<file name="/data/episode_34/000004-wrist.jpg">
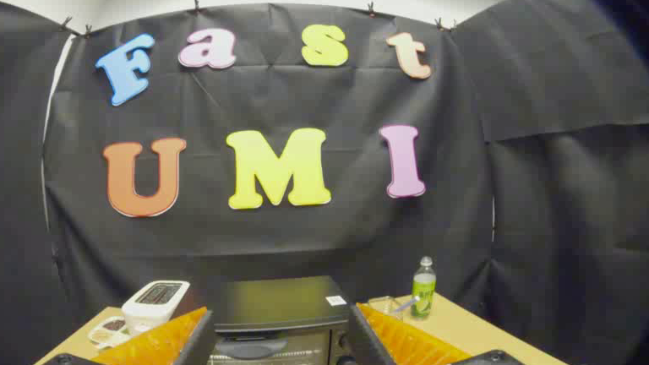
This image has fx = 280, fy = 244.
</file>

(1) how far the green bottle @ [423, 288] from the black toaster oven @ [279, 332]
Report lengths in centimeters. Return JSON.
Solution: {"result_cm": 40.6}
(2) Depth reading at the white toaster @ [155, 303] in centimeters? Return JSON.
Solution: {"result_cm": 42.3}
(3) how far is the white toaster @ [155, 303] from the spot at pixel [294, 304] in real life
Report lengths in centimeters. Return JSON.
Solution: {"result_cm": 28.9}
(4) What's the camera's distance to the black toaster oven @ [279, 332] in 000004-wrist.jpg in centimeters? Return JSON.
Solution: {"result_cm": 32.3}
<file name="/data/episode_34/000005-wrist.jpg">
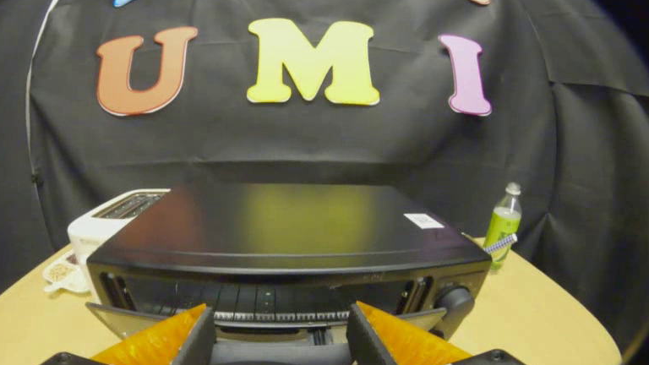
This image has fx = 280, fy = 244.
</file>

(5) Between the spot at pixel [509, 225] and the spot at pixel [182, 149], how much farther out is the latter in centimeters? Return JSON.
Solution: {"result_cm": 21.0}
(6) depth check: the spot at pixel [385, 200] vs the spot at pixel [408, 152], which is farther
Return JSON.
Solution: {"result": "spot at pixel [408, 152]"}
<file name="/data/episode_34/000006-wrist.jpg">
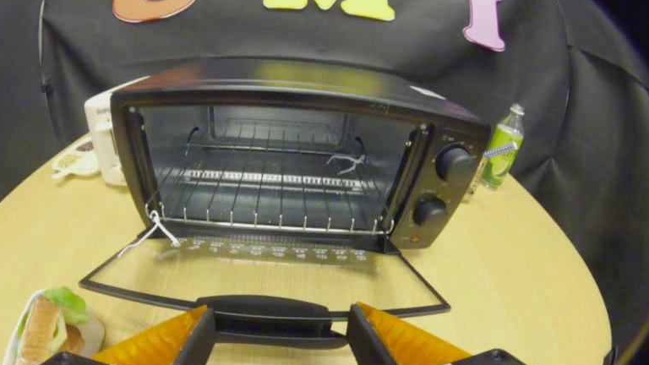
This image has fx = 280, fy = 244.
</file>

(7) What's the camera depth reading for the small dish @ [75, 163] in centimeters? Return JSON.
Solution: {"result_cm": 33.8}
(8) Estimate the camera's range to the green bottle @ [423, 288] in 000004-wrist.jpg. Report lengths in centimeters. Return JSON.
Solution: {"result_cm": 58.9}
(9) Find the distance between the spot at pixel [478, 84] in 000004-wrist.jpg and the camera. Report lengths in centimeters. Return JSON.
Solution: {"result_cm": 107.5}
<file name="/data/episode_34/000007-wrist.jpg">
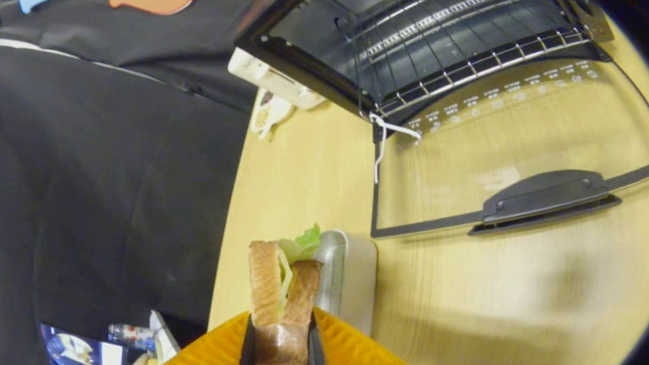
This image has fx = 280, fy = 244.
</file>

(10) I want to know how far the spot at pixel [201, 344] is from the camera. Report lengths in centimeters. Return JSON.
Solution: {"result_cm": 8.8}
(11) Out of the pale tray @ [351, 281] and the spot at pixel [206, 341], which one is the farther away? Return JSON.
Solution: {"result": "pale tray @ [351, 281]"}
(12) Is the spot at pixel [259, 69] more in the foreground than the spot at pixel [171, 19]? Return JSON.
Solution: {"result": true}
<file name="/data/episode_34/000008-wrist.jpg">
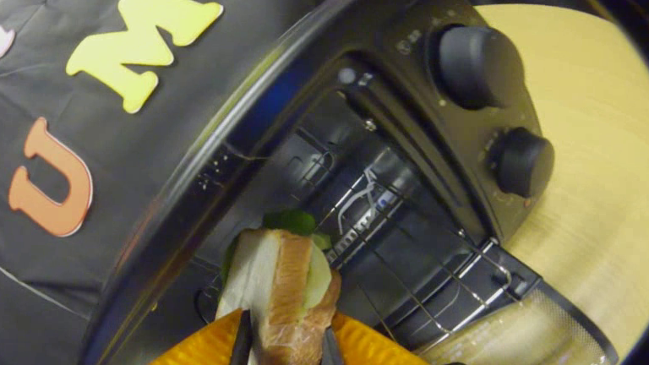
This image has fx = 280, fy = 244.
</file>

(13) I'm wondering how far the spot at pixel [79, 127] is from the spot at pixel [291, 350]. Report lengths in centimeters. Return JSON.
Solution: {"result_cm": 70.9}
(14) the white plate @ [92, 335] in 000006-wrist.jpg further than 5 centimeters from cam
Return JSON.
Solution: {"result": true}
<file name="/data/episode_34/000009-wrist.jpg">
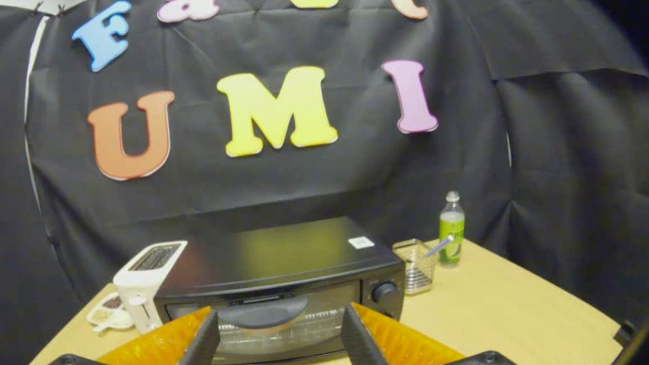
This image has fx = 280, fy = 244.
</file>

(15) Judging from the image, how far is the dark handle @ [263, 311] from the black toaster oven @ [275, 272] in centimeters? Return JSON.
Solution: {"result_cm": 5.7}
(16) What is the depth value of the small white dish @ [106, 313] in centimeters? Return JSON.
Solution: {"result_cm": 37.7}
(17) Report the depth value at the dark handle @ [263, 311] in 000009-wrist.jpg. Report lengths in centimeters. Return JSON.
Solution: {"result_cm": 26.0}
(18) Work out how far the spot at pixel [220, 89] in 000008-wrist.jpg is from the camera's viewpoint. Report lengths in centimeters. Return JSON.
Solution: {"result_cm": 49.9}
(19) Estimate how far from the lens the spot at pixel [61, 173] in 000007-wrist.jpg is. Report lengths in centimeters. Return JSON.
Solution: {"result_cm": 56.0}
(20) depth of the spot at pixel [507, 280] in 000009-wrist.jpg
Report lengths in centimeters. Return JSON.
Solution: {"result_cm": 45.2}
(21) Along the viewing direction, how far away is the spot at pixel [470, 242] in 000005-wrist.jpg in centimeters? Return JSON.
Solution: {"result_cm": 19.6}
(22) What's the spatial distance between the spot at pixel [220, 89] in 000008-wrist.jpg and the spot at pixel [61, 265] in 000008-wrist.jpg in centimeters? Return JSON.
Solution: {"result_cm": 71.2}
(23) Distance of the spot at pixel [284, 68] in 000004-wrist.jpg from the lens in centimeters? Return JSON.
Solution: {"result_cm": 103.1}
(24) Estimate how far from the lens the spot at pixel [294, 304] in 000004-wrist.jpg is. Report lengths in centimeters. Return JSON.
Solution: {"result_cm": 41.3}
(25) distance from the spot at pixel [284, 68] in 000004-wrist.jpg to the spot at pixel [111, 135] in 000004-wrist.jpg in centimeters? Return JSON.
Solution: {"result_cm": 74.4}
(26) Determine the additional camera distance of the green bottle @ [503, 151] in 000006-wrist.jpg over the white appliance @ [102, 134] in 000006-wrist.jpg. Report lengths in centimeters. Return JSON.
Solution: {"result_cm": 7.9}
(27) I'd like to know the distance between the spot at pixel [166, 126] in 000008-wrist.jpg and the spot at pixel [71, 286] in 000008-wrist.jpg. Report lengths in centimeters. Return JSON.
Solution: {"result_cm": 62.7}
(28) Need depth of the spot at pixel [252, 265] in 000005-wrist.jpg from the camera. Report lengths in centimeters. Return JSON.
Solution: {"result_cm": 14.7}
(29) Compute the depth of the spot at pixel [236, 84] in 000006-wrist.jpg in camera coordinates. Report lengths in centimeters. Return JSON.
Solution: {"result_cm": 16.9}
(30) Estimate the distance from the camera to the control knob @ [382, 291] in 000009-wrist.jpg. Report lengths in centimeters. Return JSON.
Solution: {"result_cm": 30.1}
